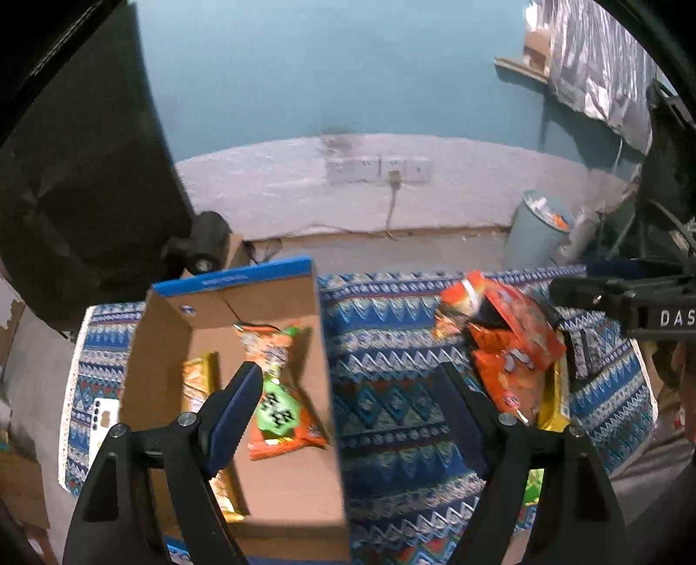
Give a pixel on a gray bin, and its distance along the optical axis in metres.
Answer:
(537, 230), 0.727 metres

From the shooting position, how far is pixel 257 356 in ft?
0.88

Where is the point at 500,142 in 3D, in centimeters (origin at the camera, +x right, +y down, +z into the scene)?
(53.2, -51.7, 69.2)

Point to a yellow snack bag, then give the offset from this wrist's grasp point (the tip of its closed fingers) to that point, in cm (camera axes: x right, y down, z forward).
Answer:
(198,383), offset (-18.4, 7.8, 15.5)

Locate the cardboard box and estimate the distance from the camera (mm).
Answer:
(170, 343), 306 mm

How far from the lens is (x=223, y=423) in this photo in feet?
0.24

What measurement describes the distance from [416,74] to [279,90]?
38.3cm

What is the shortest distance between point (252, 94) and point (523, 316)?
798mm

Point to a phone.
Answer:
(102, 419)

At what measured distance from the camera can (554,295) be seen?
13.1 centimetres

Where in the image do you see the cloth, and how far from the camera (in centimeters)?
[383, 330], 34.6 centimeters

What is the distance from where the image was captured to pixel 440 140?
70.6cm

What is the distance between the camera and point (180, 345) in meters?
0.33

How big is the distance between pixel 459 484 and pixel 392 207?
871mm

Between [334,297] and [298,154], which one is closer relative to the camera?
[334,297]

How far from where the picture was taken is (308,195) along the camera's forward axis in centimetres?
85.4

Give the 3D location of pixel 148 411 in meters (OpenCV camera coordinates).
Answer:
(-0.229, 0.138, 0.226)

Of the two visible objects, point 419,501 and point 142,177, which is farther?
point 142,177

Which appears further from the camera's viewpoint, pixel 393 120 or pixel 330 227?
pixel 330 227

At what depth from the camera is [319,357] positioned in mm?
333

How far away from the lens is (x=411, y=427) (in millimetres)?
272

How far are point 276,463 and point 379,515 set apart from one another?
13.0cm
